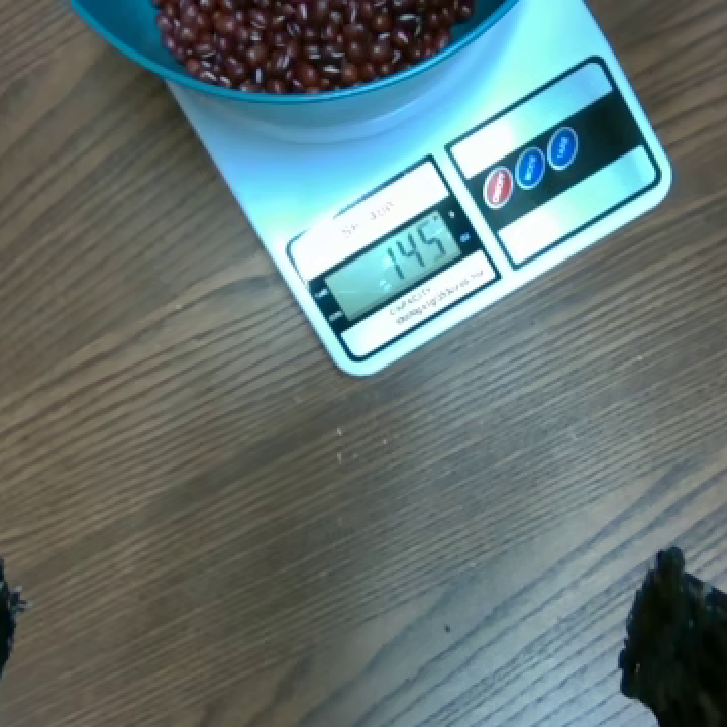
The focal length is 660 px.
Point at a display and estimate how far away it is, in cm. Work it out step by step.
Pixel: (390, 269)
Edges: (335, 300), (449, 232)
Apparent span = sqrt((449 - 335)^2 + (300 - 232)^2) = 133 px
Actual span: about 5.2 cm
Depth = focal length * actual span / apparent span = 660 * 5.2 / 133 = 25.8 cm
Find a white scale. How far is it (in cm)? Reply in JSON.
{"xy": [412, 219], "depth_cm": 25.7}
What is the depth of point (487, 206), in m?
0.256
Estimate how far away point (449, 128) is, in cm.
25.1
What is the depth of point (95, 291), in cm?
28.6
